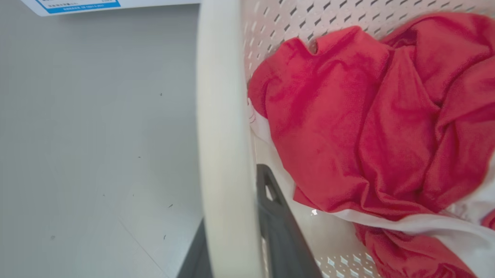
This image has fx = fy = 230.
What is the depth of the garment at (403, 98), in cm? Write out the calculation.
Real span ~ 18.7 cm
Edges: (358, 238), (430, 15)
Span in pixels = sqrt((430 - 358)**2 + (238 - 15)**2) = 234 px
Depth = focal length * real span / span in pixels = 230 * 18.7 / 234 = 18.4 cm
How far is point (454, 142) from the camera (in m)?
0.150
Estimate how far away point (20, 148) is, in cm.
17.9
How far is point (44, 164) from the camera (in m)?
0.182
